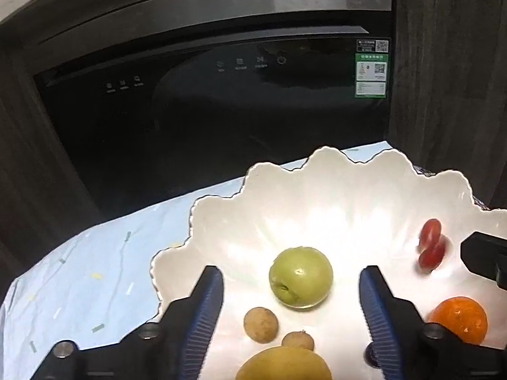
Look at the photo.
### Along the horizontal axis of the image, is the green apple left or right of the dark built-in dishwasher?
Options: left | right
right

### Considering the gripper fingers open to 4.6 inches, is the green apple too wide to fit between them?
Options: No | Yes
No

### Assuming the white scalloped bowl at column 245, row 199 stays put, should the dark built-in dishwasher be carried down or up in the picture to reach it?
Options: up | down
down

